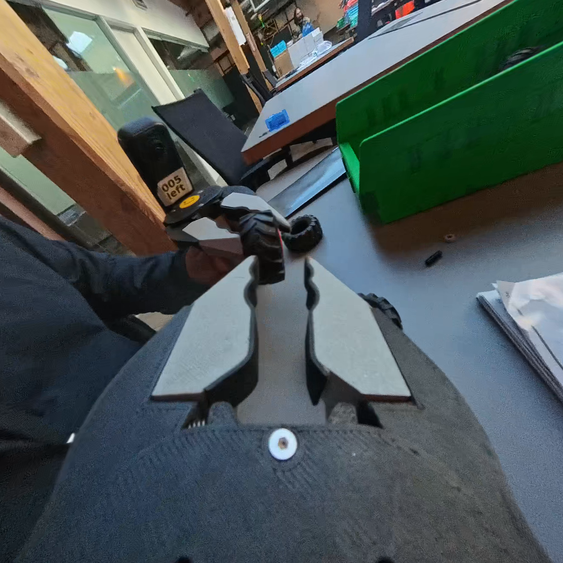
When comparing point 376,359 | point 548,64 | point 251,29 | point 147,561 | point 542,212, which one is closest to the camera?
point 147,561

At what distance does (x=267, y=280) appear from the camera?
0.17 m

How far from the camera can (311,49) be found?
292.4cm

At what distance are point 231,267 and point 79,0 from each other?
4673 millimetres

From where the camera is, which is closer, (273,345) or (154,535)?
(154,535)

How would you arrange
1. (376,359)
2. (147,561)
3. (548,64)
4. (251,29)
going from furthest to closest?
(251,29) → (548,64) → (376,359) → (147,561)

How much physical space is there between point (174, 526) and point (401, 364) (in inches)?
2.56

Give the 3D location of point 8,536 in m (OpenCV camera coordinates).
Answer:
(-0.182, 0.170, 0.157)

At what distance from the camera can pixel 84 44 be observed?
9.325ft

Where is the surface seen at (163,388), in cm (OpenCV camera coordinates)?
(-3.2, 2.9, 6.4)

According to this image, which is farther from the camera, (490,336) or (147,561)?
(490,336)

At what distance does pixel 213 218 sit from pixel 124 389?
22.4cm

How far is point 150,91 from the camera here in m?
3.53

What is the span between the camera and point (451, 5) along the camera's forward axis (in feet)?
2.22

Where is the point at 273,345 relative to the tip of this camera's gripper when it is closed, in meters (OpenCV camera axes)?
(-0.008, 0.079, 0.085)

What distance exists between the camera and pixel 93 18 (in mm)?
2968

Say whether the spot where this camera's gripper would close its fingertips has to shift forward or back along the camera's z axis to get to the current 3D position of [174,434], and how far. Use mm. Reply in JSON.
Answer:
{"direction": "back", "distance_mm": 101}

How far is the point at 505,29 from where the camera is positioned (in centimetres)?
29.3

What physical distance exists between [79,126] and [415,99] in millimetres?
782

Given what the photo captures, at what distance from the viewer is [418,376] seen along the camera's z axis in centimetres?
6.8

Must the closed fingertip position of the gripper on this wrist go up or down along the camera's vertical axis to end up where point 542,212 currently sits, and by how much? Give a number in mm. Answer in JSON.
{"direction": "up", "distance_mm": 44}

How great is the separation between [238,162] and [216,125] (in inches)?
8.77

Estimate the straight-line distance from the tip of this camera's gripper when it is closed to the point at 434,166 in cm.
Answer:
19.1

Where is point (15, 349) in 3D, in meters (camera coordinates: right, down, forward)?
(-0.230, 0.058, 0.204)

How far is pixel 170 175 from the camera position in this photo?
0.26 metres

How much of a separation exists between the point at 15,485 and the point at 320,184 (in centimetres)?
48.0

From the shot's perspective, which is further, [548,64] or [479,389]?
[548,64]
